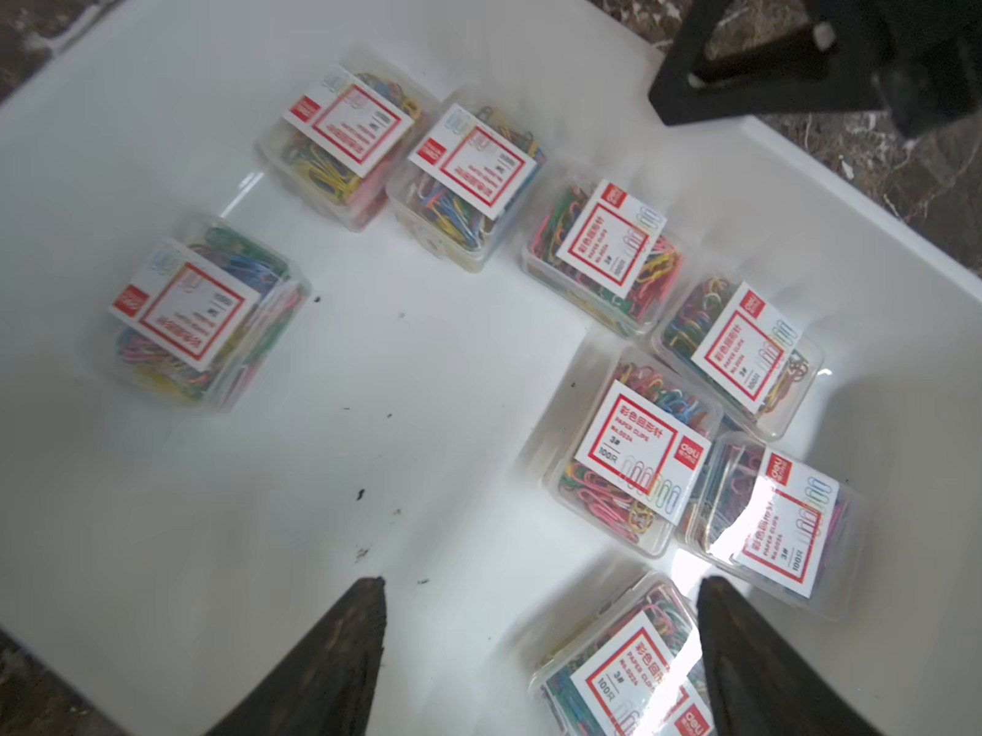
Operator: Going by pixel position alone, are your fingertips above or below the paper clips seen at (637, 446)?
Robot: below
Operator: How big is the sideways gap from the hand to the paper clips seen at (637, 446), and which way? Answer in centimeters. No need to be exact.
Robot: 4 cm right
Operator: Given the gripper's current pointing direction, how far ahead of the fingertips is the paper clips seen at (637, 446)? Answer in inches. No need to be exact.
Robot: 3 in
